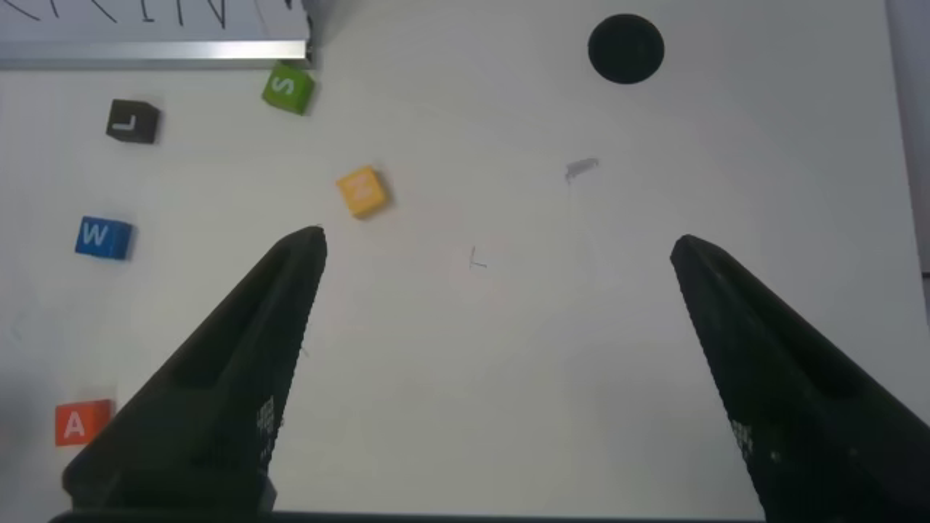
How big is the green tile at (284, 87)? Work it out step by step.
Real span ≈ 3.3 cm
Edge pixels: (267, 81), (309, 96)
Span in pixels = √((309 - 267)² + (96 - 81)²) = 45 px
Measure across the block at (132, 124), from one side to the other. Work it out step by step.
Real span ≈ 3.1 cm
Edge pixels: (130, 141), (136, 102)
Span in pixels = √((136 - 130)² + (141 - 102)²) = 39 px
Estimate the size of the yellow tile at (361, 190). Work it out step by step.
Real span ≈ 3.2 cm
Edge pixels: (353, 173), (372, 210)
Span in pixels = √((372 - 353)² + (210 - 173)²) = 42 px
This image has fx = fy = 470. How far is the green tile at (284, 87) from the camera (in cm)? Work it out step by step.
Distance from the camera = focal length × real span / span in pixels = 470 × 3.3 / 45 = 34.5 cm
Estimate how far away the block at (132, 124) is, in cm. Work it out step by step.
Distance from the camera = focal length × real span / span in pixels = 470 × 3.1 / 39 = 37.4 cm
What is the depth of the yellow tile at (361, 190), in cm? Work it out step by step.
Distance from the camera = focal length × real span / span in pixels = 470 × 3.2 / 42 = 35.8 cm
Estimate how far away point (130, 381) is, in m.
0.36
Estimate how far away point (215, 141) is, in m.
0.38
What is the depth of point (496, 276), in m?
0.35
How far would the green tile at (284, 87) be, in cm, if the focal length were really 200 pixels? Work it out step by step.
Distance from the camera = focal length × real span / span in pixels = 200 × 3.3 / 45 = 14.7 cm
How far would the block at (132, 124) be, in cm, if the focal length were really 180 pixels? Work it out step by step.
Distance from the camera = focal length × real span / span in pixels = 180 × 3.1 / 39 = 14.3 cm
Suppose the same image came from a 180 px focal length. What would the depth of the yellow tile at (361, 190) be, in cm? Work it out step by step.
Distance from the camera = focal length × real span / span in pixels = 180 × 3.2 / 42 = 13.7 cm
